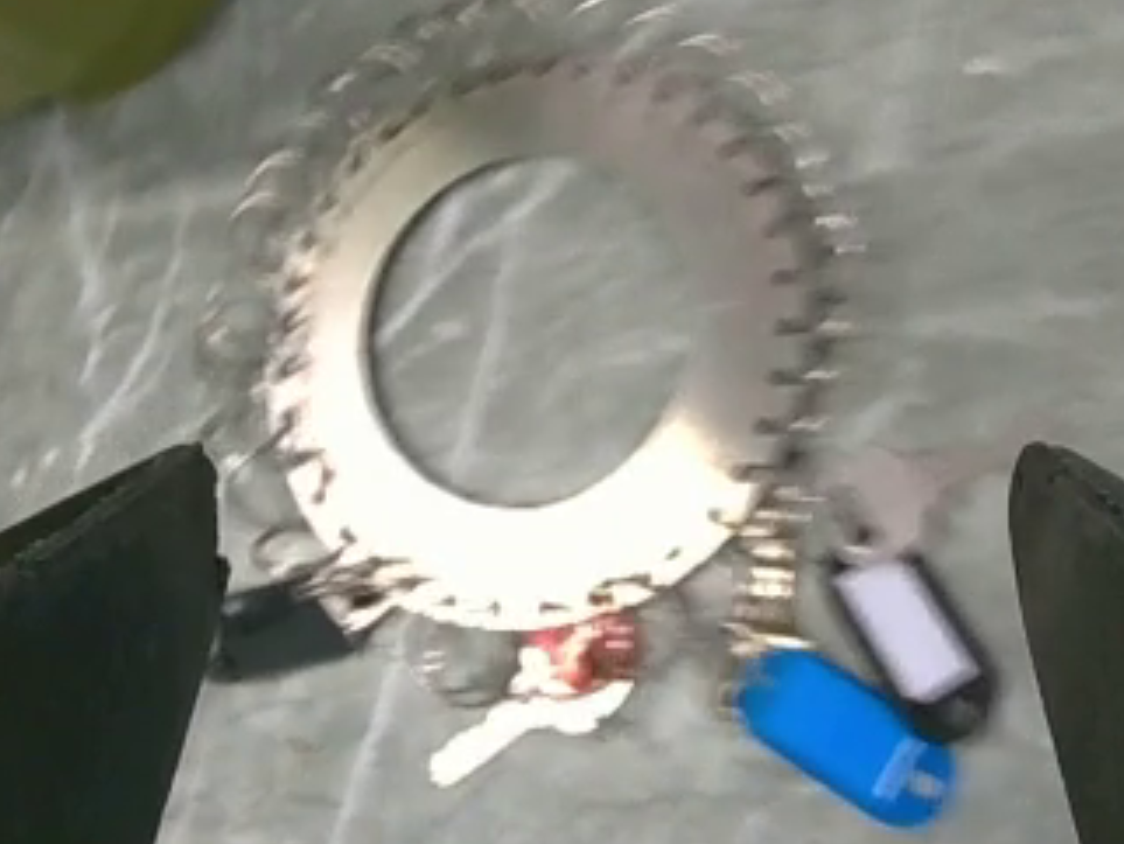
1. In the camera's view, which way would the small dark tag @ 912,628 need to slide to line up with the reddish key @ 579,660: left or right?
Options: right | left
left
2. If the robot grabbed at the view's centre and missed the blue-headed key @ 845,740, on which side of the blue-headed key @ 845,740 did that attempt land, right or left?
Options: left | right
left
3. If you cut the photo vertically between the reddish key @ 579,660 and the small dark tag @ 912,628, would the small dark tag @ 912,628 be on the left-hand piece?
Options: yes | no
no
